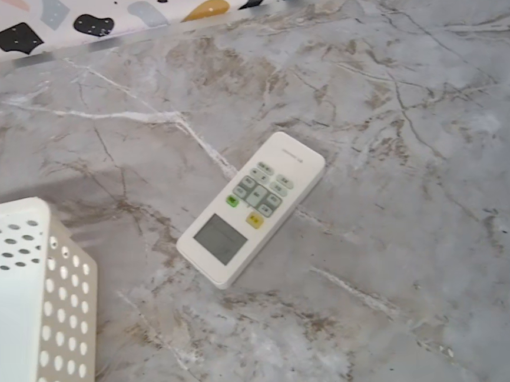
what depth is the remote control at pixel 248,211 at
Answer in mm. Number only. 314
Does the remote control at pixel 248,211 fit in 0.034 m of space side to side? No
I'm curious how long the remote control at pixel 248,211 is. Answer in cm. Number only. 13
